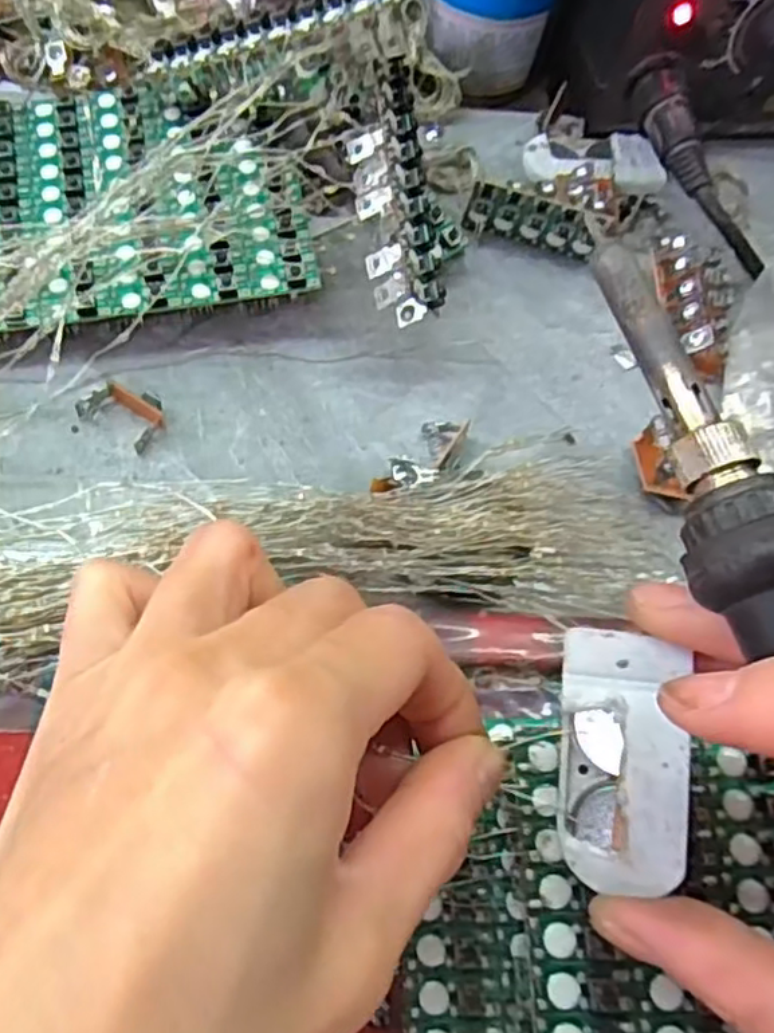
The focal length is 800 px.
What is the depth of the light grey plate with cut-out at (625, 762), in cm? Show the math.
Edge pixels: (627, 630), (619, 896)
Real span ≈ 5.3 cm
Apparent span = √((627 - 619)² + (896 - 630)²) = 266 px
Distance = focal length · real span / apparent span = 800 · 5.3 / 266 = 15.9 cm
